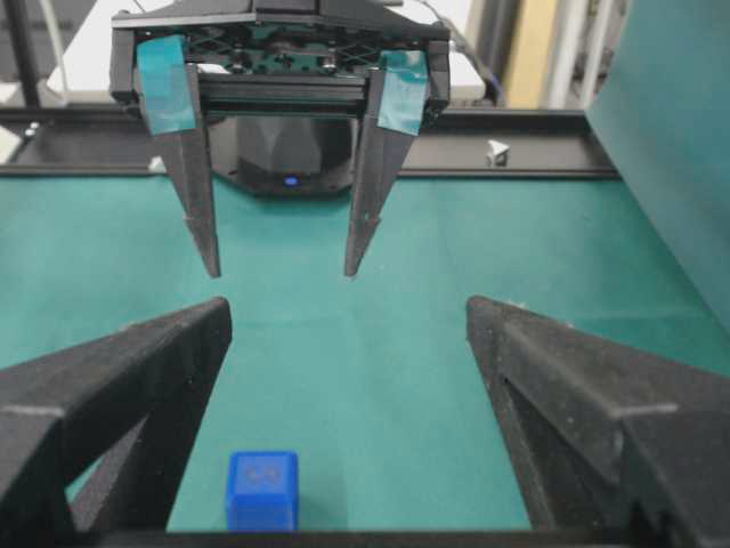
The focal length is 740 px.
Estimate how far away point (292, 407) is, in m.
0.517
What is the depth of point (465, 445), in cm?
49.8
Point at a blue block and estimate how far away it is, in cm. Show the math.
Position in the image: (262, 493)
Edge pixels: (227, 492), (297, 492)
Size in the image = 297 - 227 = 70 px
Real size ≈ 3.8 cm
Distance = focal length · real size / size in the image = 740 · 3.8 / 70 = 40.2 cm
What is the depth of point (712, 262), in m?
0.630
